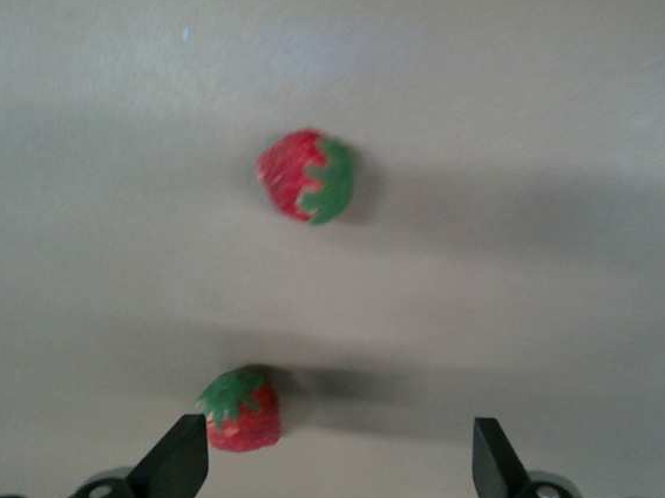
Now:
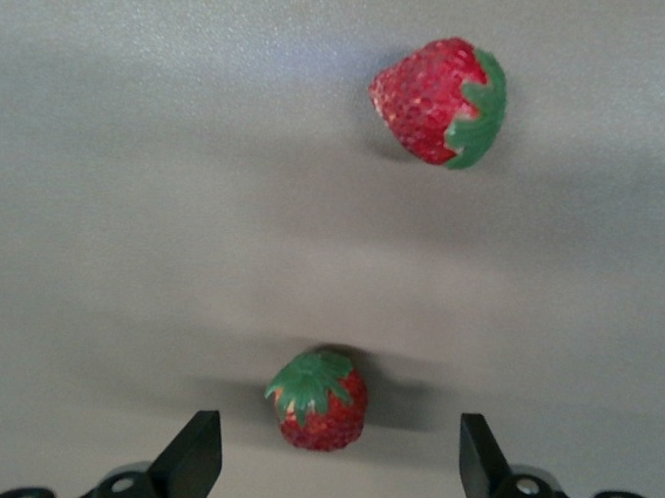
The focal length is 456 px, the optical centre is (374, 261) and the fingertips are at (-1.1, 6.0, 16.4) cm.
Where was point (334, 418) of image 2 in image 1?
[245, 424]
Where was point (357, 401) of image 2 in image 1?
[266, 408]
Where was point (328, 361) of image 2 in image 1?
[242, 377]
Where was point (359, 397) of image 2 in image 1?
[269, 405]
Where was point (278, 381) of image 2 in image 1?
[203, 395]
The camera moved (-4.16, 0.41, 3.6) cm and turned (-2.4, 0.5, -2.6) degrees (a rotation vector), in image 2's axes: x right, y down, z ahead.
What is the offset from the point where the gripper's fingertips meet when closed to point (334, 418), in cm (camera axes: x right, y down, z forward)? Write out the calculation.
Match in image 1: (245, 424)
Lens distortion: small
Corrected for the turn = (245, 424) rotated by (2.4, -0.5, 2.6) degrees = (236, 397)
Parallax in x = 236 - 334 = -98 px
Pixels from centre = 236 - 374 = -138 px
Depth = (focal length * move right - pixels from centre * move ahead) / parallax = (456 * (-4.16) - (-138) * 3.6) / (-98) = (-1896.96 - (-496.8)) / (-98) = -1400.16 / (-98) = 14.3 cm
Right of the camera = (x - centre x) * depth / focal length = (334 - 374) * 14.3 / 456 = -1.3 cm
Down from the camera = (y - centre y) * depth / focal length = (418 - 261) * 14.3 / 456 = 4.9 cm
From the fingertips = (right, down, depth) - fingertips = (-1.3, 4.9, 14.3) - (-1.1, 6.0, 16.4) = (-0.2, -1.1, -2.1) cm
Is that point where the fingertips would close? maybe
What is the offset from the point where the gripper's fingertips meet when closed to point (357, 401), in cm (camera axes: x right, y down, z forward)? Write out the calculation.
Match in image 1: (266, 408)
Lens distortion: small
Corrected for the turn = (266, 408) rotated by (2.4, -0.5, 2.6) degrees = (257, 382)
Parallax in x = 257 - 357 = -100 px
Pixels from centre = 257 - 374 = -117 px
Depth = (focal length * move right - pixels from centre * move ahead) / parallax = (456 * (-4.16) - (-117) * 3.6) / (-100) = (-1896.96 - (-421.2)) / (-100) = -1475.76 / (-100) = 14.8 cm
Right of the camera = (x - centre x) * depth / focal length = (357 - 374) * 14.8 / 456 = -0.6 cm
Down from the camera = (y - centre y) * depth / focal length = (401 - 261) * 14.8 / 456 = 4.5 cm
From the fingertips = (right, down, depth) - fingertips = (-0.6, 4.5, 14.8) - (-1.1, 6.0, 16.4) = (0.5, -1.5, -1.6) cm
Is that point where the fingertips would close? maybe
